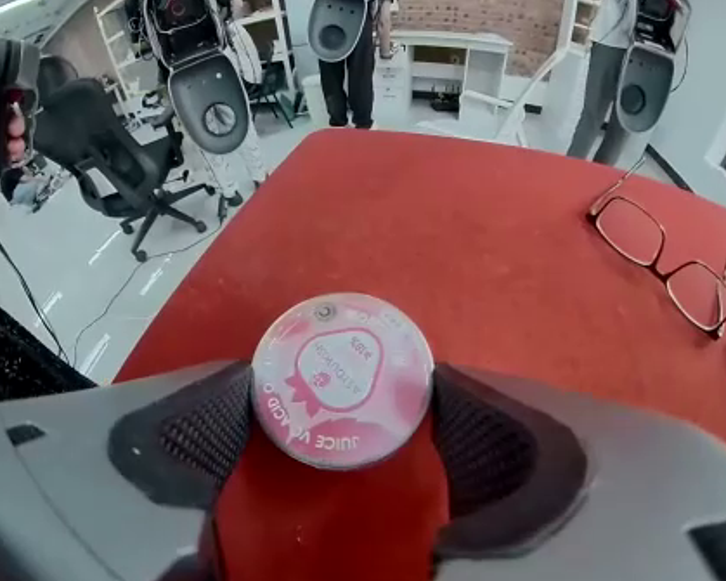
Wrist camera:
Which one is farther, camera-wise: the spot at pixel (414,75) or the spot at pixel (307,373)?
spot at pixel (414,75)
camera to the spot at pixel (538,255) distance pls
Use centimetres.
15.4
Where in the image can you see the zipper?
Can't see any zipper.
